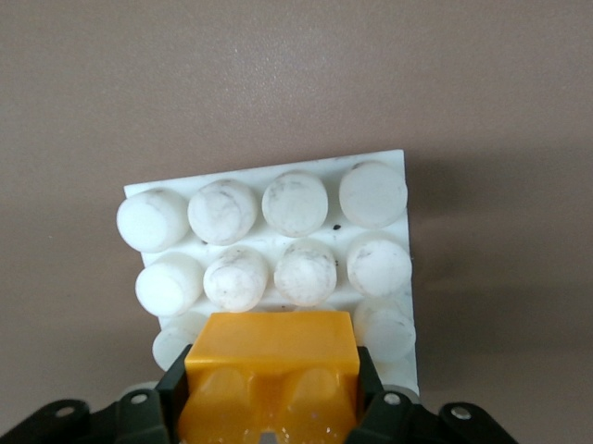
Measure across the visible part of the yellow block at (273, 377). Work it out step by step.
True size: about 6.0 cm
Edges: (188, 377), (357, 377)
Size in pixels = 357 - 188 = 169 px
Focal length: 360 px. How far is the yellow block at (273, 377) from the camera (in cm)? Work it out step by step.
Distance from the camera = focal length * true size / size in pixels = 360 * 6.0 / 169 = 12.8 cm
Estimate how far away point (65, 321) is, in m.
0.194
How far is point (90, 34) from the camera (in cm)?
15.4
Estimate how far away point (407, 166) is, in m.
0.160
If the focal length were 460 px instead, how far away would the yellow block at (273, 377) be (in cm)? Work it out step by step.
Distance from the camera = focal length * true size / size in pixels = 460 * 6.0 / 169 = 16.3 cm
